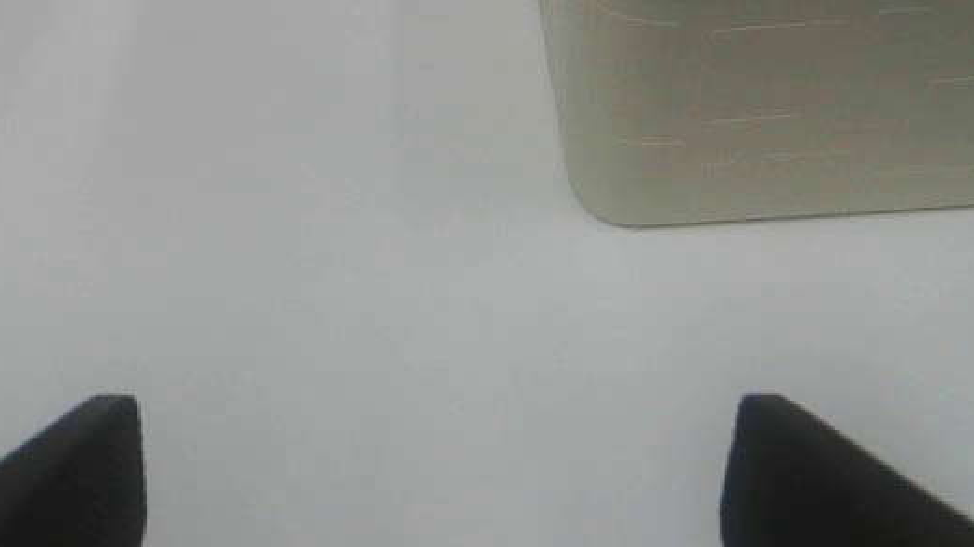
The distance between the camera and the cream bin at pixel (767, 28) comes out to 328 mm.
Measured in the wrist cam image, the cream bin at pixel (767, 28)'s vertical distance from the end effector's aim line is 18 mm up.
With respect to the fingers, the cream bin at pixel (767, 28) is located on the right.
